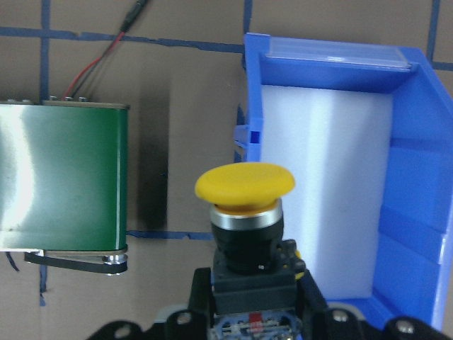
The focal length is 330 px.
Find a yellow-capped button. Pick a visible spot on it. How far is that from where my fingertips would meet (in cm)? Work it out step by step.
Where the fingertips would meet: pixel (252, 288), depth: about 16.0 cm
Yellow-capped button: pixel (238, 187), depth: about 13.2 cm
Forward = object depth - fingertip depth = 13.2 - 16.0 = -2.8 cm
Right of the fingertips: about -0.8 cm
Down from the fingertips: about -5.1 cm
Straight-line distance = sqrt(forward^2 + right^2 + down^2) = sqrt((-2.8)^2 + (-0.8)^2 + (-5.1)^2) = 5.9 cm
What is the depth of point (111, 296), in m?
0.433
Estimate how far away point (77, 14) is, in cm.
38.3
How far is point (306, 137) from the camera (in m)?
0.393
